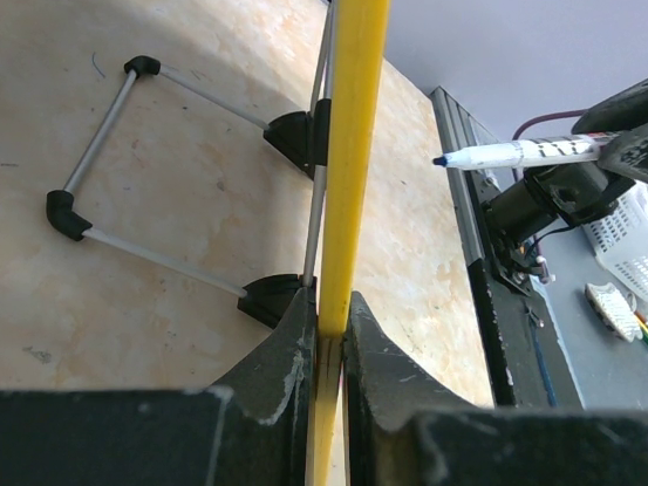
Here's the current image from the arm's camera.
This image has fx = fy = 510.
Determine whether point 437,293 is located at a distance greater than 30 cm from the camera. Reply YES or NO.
YES

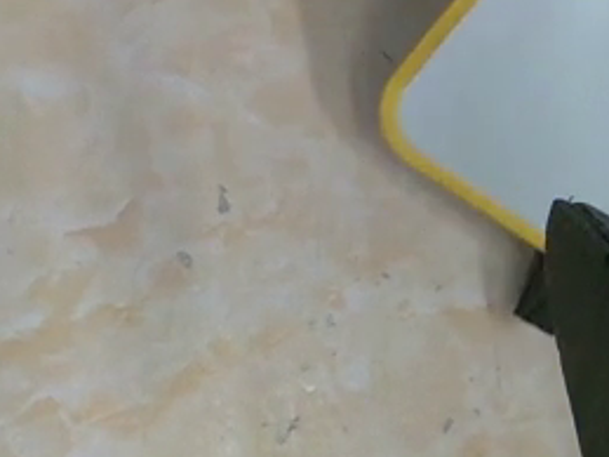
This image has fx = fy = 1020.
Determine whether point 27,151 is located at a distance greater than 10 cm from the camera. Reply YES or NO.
YES

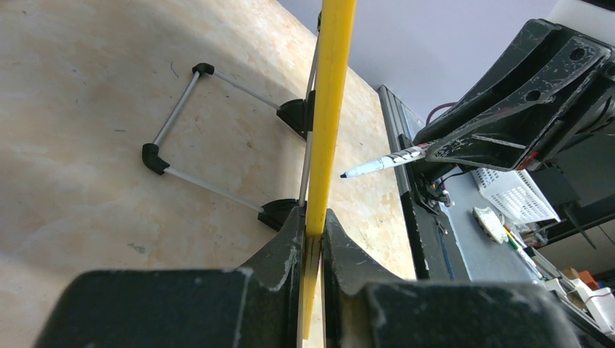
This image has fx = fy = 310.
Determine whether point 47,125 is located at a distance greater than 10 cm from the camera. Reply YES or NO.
YES

